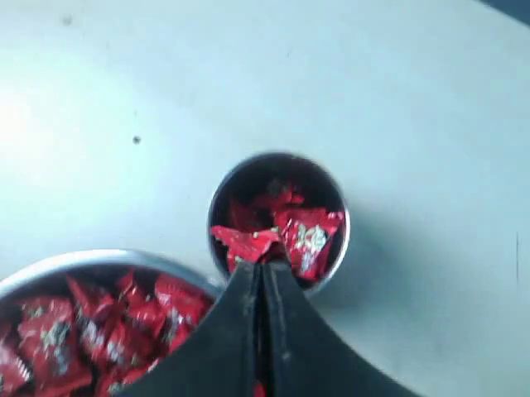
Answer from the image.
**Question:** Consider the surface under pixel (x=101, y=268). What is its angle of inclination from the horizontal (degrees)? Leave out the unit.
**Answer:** 66

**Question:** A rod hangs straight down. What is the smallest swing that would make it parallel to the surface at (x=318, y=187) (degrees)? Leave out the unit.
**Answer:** 26

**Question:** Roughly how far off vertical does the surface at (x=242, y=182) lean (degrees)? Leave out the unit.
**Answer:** 24

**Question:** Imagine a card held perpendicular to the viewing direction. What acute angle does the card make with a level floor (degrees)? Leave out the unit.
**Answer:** 11

